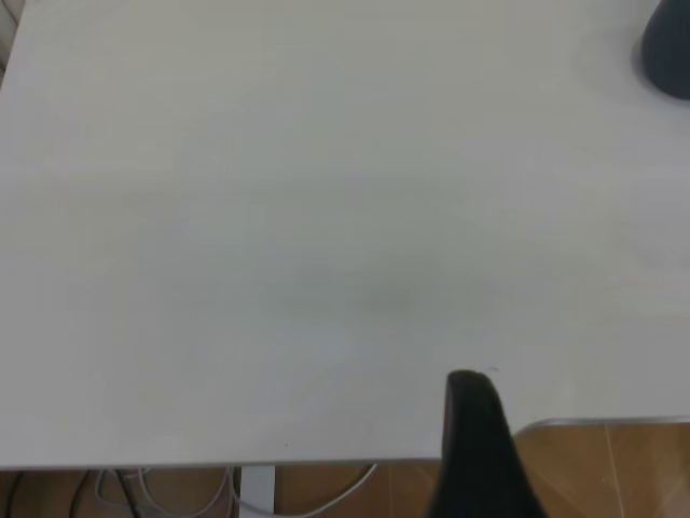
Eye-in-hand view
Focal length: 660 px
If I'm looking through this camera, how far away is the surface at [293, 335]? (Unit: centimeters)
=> It's about 48.5 cm away.
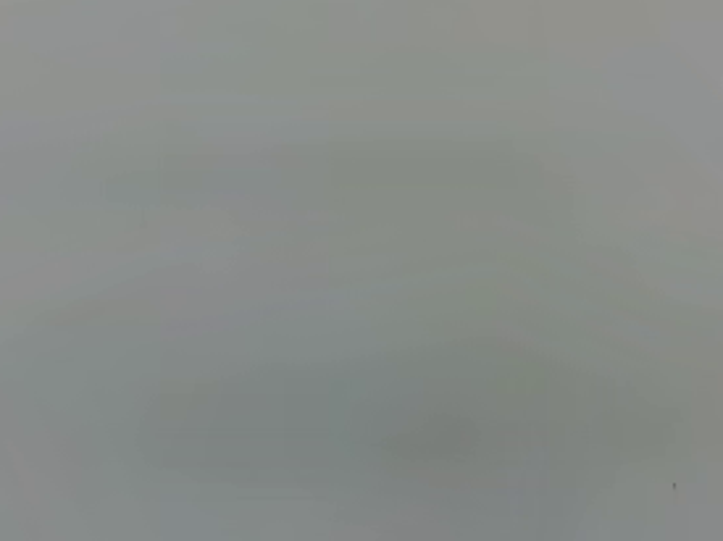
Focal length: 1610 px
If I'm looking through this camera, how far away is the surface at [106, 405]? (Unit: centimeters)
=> It's about 50.1 cm away.
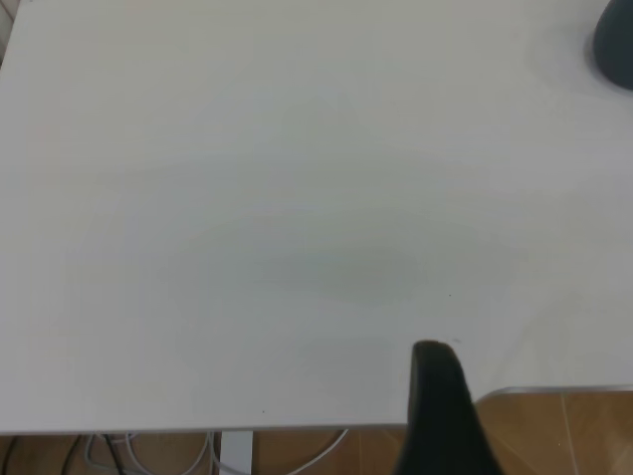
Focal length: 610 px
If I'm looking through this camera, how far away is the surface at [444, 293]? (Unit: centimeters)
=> It's about 48.4 cm away.
